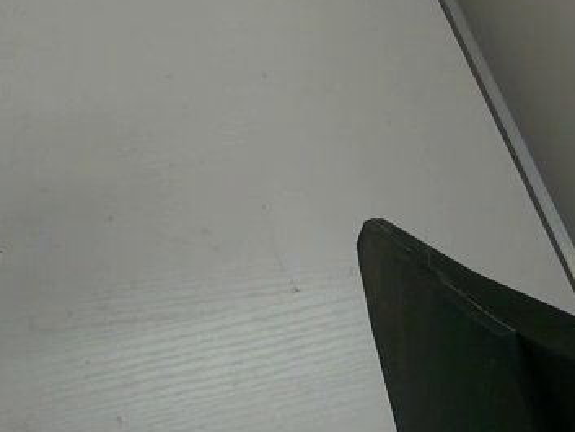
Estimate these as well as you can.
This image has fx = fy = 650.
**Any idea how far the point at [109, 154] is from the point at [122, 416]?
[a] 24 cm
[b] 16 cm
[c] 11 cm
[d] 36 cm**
[b] 16 cm

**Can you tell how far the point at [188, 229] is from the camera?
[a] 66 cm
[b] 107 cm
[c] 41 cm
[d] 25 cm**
[c] 41 cm

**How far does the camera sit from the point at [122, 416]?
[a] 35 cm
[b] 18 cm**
[a] 35 cm

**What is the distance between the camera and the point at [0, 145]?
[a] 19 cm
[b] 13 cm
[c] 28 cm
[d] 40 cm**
[d] 40 cm

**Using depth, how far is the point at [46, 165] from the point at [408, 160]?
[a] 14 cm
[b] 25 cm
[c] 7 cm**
[b] 25 cm

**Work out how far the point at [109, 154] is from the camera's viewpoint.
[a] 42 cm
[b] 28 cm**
[a] 42 cm

